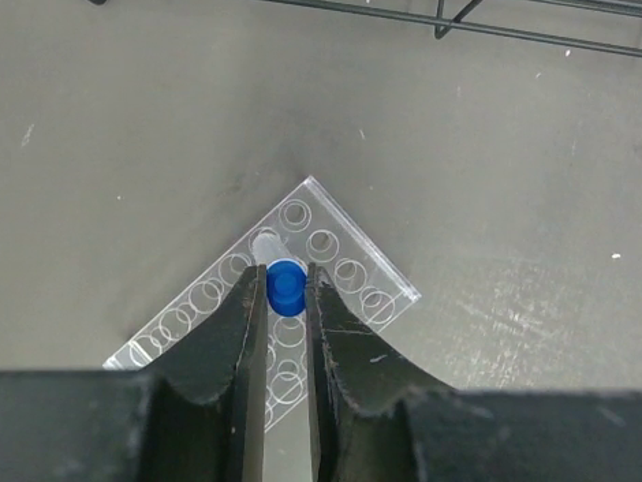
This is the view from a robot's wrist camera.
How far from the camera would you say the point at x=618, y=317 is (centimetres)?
28.4 centimetres

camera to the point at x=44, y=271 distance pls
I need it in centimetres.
27.4 centimetres

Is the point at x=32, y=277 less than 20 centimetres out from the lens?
no

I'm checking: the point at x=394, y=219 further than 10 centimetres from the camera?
yes

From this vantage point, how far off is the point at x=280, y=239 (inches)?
10.8 inches

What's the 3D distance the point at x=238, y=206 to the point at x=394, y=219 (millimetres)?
80 millimetres

